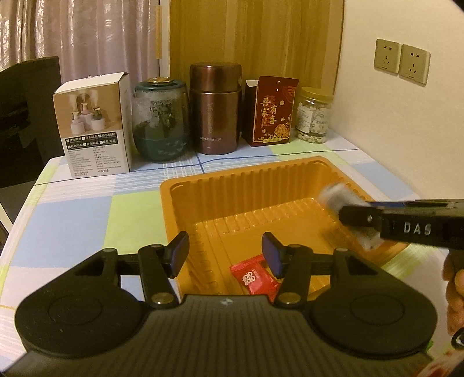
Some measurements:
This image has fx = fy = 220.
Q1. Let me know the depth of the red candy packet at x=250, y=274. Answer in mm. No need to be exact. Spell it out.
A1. two hundred fourteen millimetres

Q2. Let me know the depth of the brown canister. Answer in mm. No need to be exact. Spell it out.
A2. three hundred ninety millimetres

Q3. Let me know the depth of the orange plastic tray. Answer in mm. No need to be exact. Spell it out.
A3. three hundred twelve millimetres

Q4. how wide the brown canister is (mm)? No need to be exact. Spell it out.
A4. one hundred five millimetres

